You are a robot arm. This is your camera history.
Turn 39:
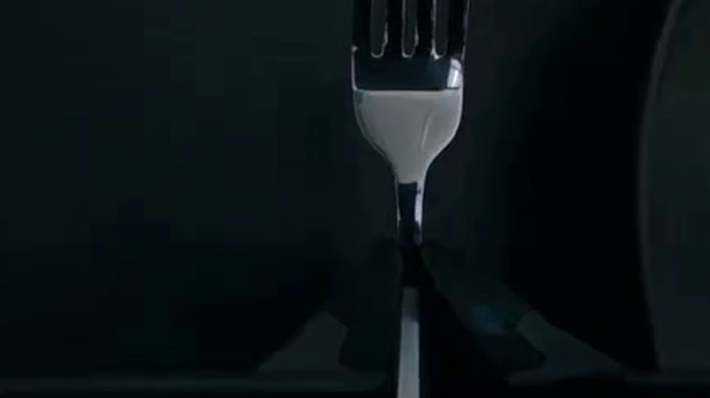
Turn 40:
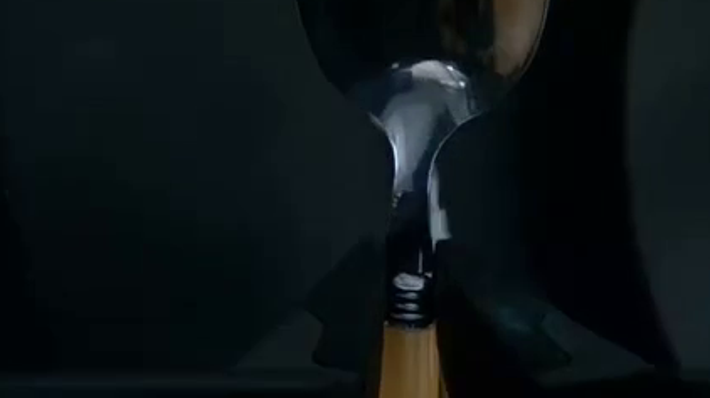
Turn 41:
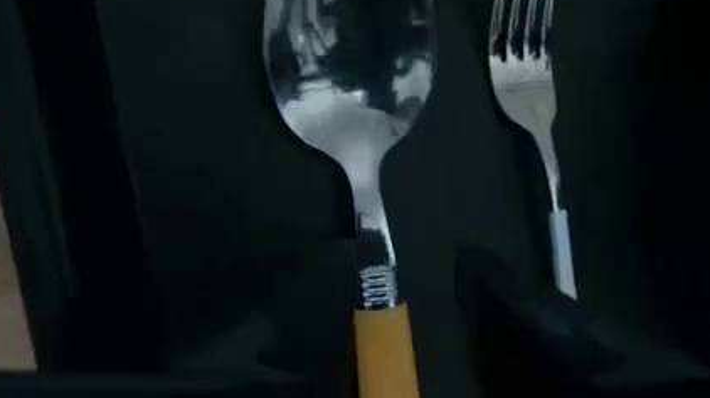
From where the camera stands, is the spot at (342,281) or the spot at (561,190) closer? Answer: the spot at (342,281)
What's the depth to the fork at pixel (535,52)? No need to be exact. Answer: 16 cm
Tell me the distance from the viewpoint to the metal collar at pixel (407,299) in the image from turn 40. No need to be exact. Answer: 10 cm
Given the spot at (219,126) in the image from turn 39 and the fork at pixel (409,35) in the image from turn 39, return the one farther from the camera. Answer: the spot at (219,126) in the image from turn 39
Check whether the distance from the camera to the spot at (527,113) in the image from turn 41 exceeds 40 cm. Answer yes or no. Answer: no
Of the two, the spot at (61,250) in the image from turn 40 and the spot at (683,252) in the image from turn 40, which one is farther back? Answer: the spot at (683,252) in the image from turn 40
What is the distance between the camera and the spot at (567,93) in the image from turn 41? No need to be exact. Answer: 16 cm
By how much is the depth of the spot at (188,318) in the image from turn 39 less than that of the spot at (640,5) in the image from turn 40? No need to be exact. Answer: 5 cm
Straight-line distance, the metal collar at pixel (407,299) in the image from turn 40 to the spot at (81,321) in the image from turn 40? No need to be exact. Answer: 8 cm
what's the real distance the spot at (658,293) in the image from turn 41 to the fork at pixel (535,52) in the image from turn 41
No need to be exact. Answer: 9 cm
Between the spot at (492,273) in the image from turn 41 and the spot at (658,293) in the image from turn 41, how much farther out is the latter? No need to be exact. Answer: 9 cm
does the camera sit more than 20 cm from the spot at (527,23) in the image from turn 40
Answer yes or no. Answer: no
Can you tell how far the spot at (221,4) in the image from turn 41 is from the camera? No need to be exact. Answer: 13 cm
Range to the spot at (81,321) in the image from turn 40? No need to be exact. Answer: 13 cm
